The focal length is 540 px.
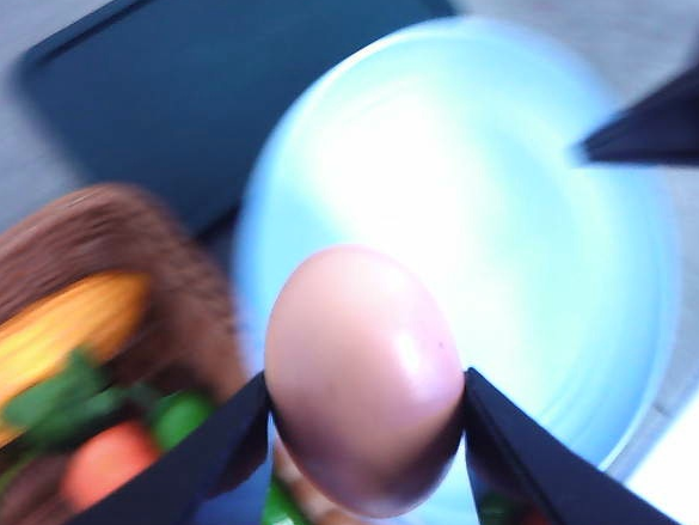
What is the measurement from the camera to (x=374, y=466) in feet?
0.334

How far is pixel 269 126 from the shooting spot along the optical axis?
1.160 feet

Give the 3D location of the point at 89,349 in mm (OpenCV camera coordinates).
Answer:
(-125, 42, 269)

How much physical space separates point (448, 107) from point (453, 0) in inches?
7.92

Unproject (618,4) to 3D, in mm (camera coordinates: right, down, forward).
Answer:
(210, -202, 413)

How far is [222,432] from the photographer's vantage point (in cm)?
9.7

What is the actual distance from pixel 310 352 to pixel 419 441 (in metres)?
0.027

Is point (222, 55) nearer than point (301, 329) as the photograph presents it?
No

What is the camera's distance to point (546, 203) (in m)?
0.258

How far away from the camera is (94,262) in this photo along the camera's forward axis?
291mm

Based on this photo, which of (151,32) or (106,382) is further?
(151,32)

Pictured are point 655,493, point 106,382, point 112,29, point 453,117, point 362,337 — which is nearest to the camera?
point 362,337

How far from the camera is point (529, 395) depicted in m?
0.248

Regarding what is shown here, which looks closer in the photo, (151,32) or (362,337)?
(362,337)

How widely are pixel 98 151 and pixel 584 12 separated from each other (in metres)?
0.362

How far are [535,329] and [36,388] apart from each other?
0.231m

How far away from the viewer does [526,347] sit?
25.4cm

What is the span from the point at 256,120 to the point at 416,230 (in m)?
0.158

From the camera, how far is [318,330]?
0.105 metres

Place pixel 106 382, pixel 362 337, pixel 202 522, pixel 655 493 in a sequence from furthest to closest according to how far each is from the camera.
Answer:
pixel 655 493 > pixel 106 382 > pixel 362 337 > pixel 202 522

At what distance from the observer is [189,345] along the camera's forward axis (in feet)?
0.954

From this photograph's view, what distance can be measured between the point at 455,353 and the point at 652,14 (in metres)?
0.426

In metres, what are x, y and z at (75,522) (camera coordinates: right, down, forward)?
(-0.035, 0.034, 0.073)
